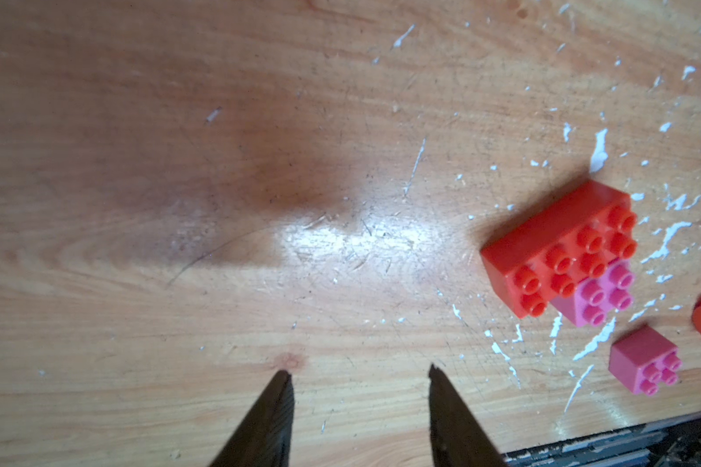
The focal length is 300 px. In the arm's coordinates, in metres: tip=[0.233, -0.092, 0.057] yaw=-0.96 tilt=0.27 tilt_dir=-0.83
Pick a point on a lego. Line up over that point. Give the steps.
Lego: pixel (646, 363)
Where the gripper would land: (330, 294)
Gap right in the image ~ 0.206 m
Gap up in the image ~ -0.083 m
Image right, in the arm's axes = (cos(yaw), sin(yaw)) = (cos(-0.96), sin(-0.96)) = (0.574, -0.819)
Image up, in the arm's axes = (-sin(yaw), cos(yaw)) = (0.819, 0.574)
Move = gap right * image right + gap up * image up = 0.206 * (0.574, -0.819) + (-0.083) * (0.819, 0.574) = (0.050, -0.216) m
Target = tip + move = (0.233, -0.092) + (0.050, -0.216) = (0.283, -0.308) m
Length of the move = sqrt(0.050**2 + (-0.216)**2) = 0.222 m
Lined up to begin with (within 0.02 m)? 0.222 >= 0.02, so no
